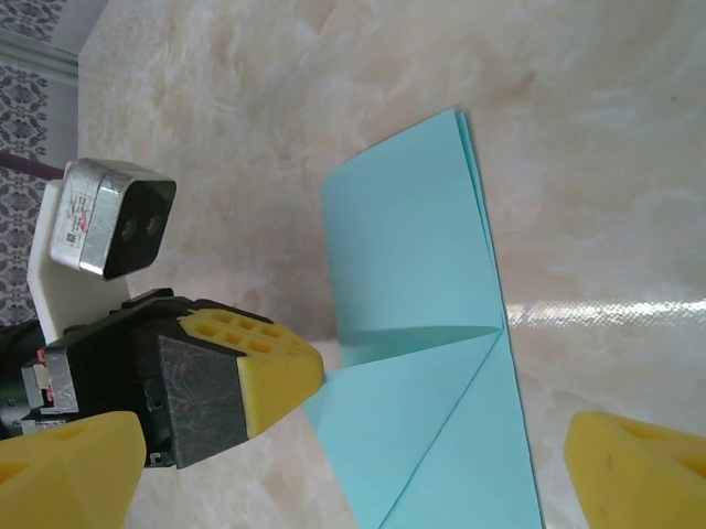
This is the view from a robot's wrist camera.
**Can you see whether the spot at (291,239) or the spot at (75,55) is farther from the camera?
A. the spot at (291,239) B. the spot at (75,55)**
B.

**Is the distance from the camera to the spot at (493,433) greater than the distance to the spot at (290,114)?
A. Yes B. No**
B.

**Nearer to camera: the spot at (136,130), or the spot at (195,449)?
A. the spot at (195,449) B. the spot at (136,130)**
A.

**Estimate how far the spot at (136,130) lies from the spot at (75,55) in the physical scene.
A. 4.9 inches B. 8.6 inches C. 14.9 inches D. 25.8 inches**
C.

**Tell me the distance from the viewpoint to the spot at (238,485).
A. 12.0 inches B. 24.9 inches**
A.

